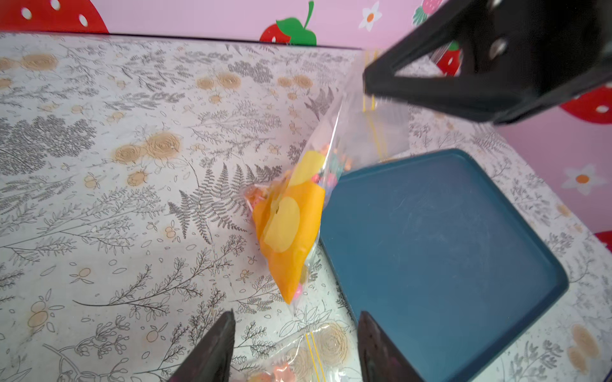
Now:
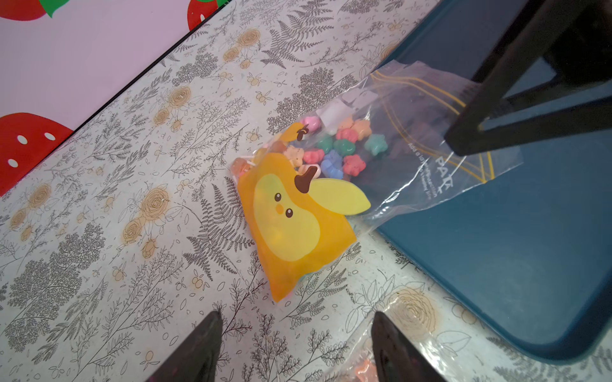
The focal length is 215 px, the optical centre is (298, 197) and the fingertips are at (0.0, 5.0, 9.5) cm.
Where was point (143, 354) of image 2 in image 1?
[78, 268]
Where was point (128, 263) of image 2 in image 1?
[107, 178]
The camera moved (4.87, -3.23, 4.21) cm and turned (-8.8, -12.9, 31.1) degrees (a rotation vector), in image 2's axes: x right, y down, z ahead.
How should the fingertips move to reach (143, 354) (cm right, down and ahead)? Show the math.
Same point in image 1: (78, 268)
Lens distortion: small
Corrected for the turn = (78, 268) rotated by (8.8, 12.9, -31.1) degrees = (211, 297)
Parallax in x = 211 - 143 = 68 px
Pixels from centre = 211 - 298 = -87 px
Depth = (focal length * move right - pixels from centre * move ahead) / parallax = (215 * 4.87 - (-87) * 4.21) / 68 = (1047.05 - (-366.27)) / 68 = 1413.32 / 68 = 20.8 cm
Right of the camera: about -15.1 cm
Down from the camera: about 14.3 cm
Offset = (right, down, depth) - fingertips = (-15.1, 14.3, 20.8) - (0.0, 5.0, 9.5) = (-15.1, 9.3, 11.3) cm
Between the fingers? no
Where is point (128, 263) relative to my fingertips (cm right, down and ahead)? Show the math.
Same point in image 1: (107, 178)
Lens distortion: small
Corrected for the turn = (107, 178) rotated by (8.8, 12.9, -31.1) degrees = (186, 226)
Parallax in x = 186 - 128 = 58 px
Pixels from centre = 186 - 298 = -112 px
Depth = (focal length * move right - pixels from centre * move ahead) / parallax = (215 * 4.87 - (-112) * 4.21) / 58 = (1047.05 - (-471.52)) / 58 = 1518.57 / 58 = 26.2 cm
Right of the camera: about -20.8 cm
Down from the camera: about 7.5 cm
Offset = (right, down, depth) - fingertips = (-20.8, 7.5, 26.2) - (0.0, 5.0, 9.5) = (-20.8, 2.5, 16.7) cm
Between the fingers? no
